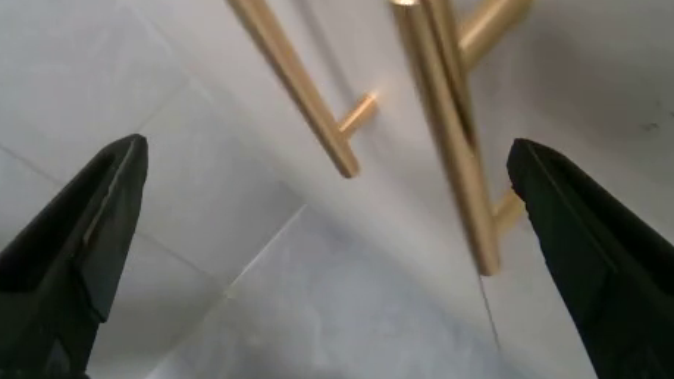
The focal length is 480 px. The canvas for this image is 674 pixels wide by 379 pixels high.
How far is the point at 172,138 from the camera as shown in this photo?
0.656 m

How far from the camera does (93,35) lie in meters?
0.510

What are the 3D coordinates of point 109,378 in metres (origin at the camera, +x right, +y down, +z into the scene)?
(-0.401, 0.332, 0.831)

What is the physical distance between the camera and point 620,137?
0.467 feet

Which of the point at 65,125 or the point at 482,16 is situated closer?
the point at 482,16

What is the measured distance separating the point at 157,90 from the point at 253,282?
1.442ft

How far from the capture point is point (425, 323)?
2.515 ft

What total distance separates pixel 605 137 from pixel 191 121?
1.950 feet

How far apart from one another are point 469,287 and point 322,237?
47.3cm

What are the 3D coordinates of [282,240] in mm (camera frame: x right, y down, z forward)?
(-107, 96, 925)

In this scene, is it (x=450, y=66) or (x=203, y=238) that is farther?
(x=203, y=238)

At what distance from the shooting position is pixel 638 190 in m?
0.156

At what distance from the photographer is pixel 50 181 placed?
1.883 ft

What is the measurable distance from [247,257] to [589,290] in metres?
0.845

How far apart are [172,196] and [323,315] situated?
32.7 cm

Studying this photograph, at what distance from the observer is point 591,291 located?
97 millimetres

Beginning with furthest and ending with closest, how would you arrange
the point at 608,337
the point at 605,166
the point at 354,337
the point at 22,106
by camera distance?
the point at 354,337
the point at 22,106
the point at 605,166
the point at 608,337

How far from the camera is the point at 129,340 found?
81.6cm

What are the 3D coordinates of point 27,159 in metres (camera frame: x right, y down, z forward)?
(-0.369, -0.035, 0.540)

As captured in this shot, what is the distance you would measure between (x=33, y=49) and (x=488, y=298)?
1.697ft

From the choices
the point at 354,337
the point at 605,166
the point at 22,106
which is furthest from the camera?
the point at 354,337

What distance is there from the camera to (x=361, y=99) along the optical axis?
0.252 metres

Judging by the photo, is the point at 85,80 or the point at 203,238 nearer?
the point at 85,80
